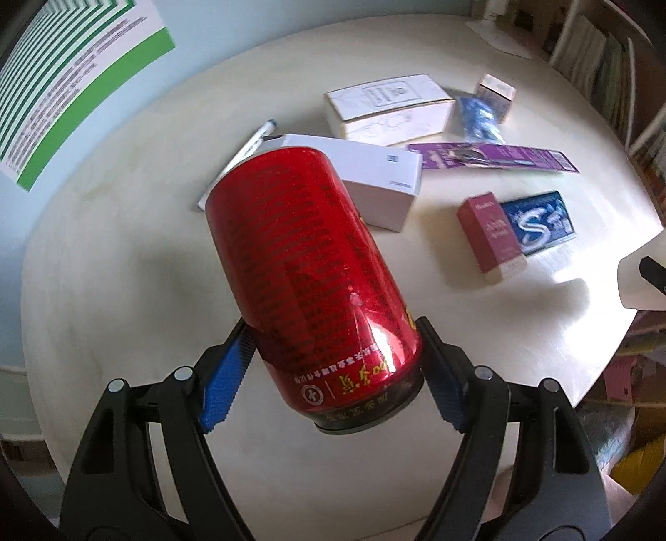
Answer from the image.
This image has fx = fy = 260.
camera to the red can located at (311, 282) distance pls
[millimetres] about 80 mm
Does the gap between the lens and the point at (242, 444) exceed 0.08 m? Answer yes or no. yes
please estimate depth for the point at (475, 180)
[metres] about 0.210 m
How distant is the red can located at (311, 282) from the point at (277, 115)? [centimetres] about 25.8 cm
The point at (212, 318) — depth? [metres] about 0.196 m
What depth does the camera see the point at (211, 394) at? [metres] about 0.066 m
